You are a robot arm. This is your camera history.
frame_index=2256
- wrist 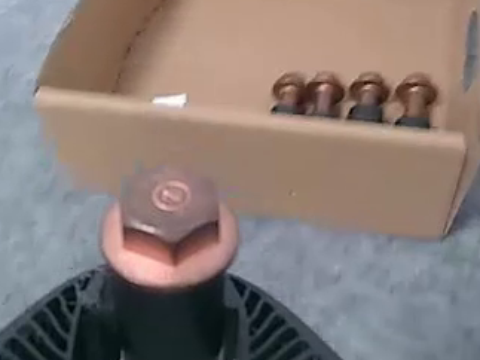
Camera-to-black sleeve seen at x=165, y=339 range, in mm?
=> ~117 mm
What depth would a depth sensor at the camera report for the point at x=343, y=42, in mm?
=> ~398 mm
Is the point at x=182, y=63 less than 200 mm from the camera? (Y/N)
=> N
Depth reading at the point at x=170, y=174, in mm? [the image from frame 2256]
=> ~113 mm
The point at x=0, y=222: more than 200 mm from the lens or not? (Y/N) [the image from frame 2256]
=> Y
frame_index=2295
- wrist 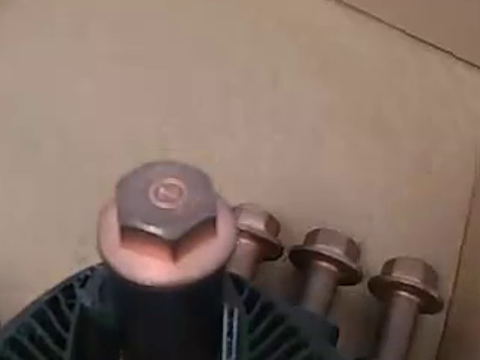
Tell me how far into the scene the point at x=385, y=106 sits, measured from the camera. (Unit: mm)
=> ~237 mm
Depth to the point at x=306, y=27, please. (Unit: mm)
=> ~244 mm
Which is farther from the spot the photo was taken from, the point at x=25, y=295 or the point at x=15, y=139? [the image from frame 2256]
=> the point at x=15, y=139
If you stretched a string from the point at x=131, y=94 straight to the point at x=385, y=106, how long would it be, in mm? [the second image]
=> ~89 mm
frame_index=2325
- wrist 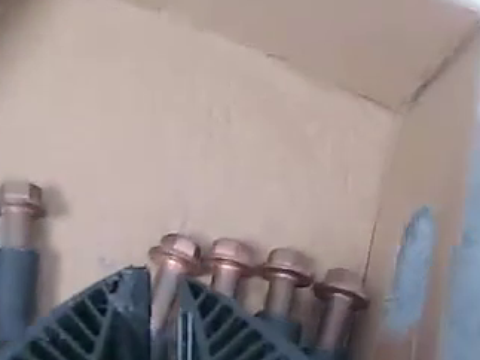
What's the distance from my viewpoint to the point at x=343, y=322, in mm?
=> ~250 mm
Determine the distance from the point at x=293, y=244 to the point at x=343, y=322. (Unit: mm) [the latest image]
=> ~38 mm
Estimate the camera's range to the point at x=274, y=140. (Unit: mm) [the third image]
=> ~290 mm
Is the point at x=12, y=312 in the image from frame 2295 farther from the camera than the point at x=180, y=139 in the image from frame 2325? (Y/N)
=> N
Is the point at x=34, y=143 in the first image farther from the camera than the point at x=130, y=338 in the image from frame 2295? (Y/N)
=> Y
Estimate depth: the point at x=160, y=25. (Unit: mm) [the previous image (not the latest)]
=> ~229 mm
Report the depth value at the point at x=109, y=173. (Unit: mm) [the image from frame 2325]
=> ~264 mm
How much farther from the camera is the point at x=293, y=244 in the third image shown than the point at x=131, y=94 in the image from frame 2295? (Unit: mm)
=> 57 mm
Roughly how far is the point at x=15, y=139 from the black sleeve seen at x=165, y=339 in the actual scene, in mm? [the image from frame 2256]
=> ~283 mm
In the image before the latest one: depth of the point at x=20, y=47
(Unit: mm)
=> ~211 mm
